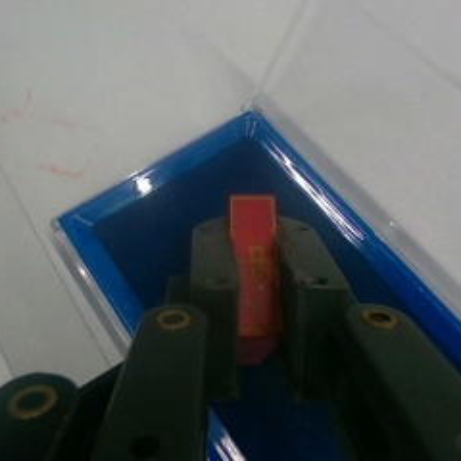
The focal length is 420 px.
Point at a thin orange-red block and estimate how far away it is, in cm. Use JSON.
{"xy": [254, 279], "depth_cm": 9.2}
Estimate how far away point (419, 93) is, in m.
0.187
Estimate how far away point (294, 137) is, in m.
0.174
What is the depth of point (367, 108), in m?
0.182
